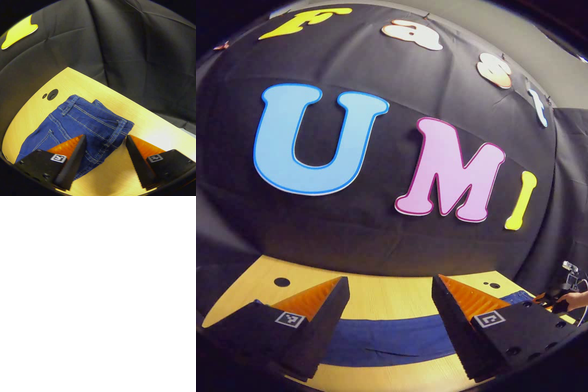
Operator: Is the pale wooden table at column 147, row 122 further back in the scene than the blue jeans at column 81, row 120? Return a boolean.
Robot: False
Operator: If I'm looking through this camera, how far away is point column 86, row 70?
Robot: 52.0 centimeters.
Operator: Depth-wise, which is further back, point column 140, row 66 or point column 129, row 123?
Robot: Point column 140, row 66.
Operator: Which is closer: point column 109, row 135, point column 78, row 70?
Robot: Point column 109, row 135.
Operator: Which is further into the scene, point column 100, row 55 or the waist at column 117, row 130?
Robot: Point column 100, row 55.
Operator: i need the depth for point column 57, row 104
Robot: 25.2 centimeters.
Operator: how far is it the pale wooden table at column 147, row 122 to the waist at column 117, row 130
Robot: 6.1 centimeters.
